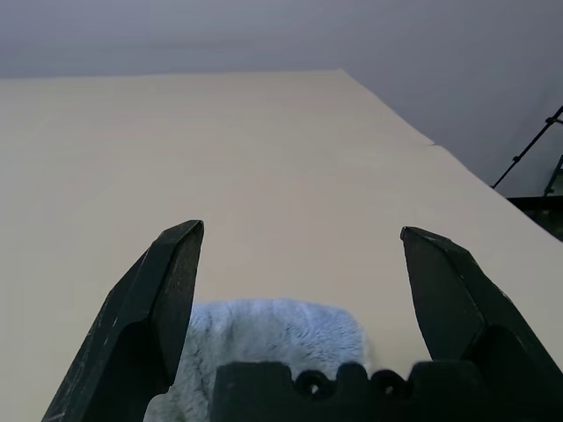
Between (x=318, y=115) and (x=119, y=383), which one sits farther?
(x=318, y=115)

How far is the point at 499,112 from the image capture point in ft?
4.026

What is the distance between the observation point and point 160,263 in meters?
0.088

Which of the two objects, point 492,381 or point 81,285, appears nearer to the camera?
point 492,381

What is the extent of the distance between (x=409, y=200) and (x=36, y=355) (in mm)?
303

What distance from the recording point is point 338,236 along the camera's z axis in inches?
11.03

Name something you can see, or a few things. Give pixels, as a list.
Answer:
- rag (264, 338)

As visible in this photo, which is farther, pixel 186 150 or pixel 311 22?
pixel 311 22

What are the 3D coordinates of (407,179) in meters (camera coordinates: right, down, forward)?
(0.132, -0.031, 0.348)

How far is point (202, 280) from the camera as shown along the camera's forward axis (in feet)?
0.811

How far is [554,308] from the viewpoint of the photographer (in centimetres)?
20.4

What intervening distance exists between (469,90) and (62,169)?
121.6 cm

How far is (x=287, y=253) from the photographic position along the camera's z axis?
0.874 ft

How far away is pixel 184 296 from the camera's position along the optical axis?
99 millimetres

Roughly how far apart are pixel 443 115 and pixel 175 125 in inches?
38.76

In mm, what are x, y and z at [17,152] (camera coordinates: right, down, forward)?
(-368, -82, 486)

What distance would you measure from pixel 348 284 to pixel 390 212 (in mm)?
98

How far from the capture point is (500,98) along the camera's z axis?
119.5cm
